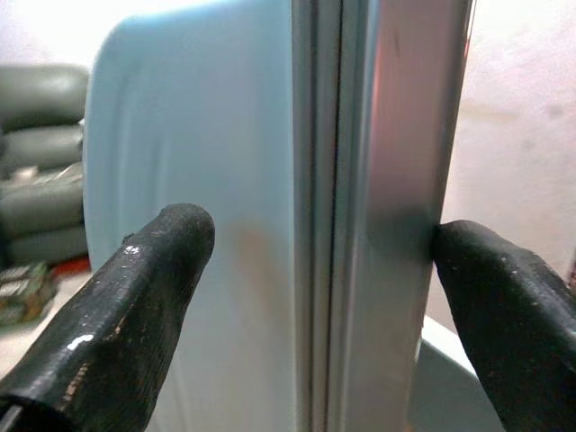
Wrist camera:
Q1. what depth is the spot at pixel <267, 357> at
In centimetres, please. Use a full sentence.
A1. The range from the camera to the spot at pixel <267, 357> is 12.0 centimetres.

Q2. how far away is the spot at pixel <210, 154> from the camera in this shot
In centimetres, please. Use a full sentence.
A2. From where the picture was taken, the spot at pixel <210, 154> is about 11.2 centimetres away.

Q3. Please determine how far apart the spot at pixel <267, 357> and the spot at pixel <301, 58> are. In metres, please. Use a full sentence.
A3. distance from the spot at pixel <267, 357> to the spot at pixel <301, 58> is roughly 0.092 metres

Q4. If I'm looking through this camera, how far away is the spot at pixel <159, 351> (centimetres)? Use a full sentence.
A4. The spot at pixel <159, 351> appears at a camera distance of 6.8 centimetres.

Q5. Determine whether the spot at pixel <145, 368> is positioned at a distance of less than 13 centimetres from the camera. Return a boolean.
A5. true

